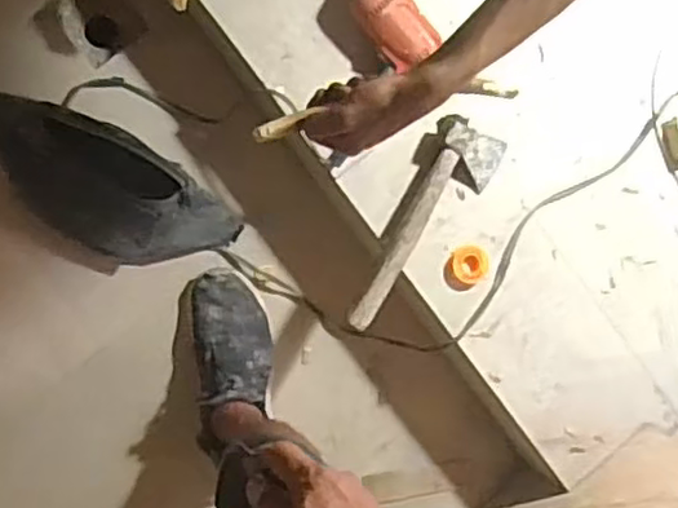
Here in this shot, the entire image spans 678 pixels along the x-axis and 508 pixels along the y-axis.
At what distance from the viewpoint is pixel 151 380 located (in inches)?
47.41

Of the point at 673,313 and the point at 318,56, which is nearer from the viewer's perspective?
the point at 318,56

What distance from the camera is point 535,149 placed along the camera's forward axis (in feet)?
3.836

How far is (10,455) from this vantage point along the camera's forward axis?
1186 mm

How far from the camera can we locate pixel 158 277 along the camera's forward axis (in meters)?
1.192

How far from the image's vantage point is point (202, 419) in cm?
116.8

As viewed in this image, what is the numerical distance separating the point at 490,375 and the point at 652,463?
0.802 feet

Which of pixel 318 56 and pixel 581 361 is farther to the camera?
pixel 581 361

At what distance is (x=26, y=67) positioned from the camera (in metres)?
1.150

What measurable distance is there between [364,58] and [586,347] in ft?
1.719

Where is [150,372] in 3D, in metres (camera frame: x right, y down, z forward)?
(-0.275, 0.172, 1.203)

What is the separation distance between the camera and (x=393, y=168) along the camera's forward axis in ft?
3.699

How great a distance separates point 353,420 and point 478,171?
1.401ft

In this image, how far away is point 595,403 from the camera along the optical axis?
122.3 cm

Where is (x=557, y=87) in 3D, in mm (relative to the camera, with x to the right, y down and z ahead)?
(306, -235, 1166)

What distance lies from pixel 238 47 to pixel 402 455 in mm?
658

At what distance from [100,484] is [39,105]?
549 mm

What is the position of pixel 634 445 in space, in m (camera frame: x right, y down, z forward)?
(0.428, 0.276, 1.228)

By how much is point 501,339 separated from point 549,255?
0.138 meters

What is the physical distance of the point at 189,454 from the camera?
47.60 inches
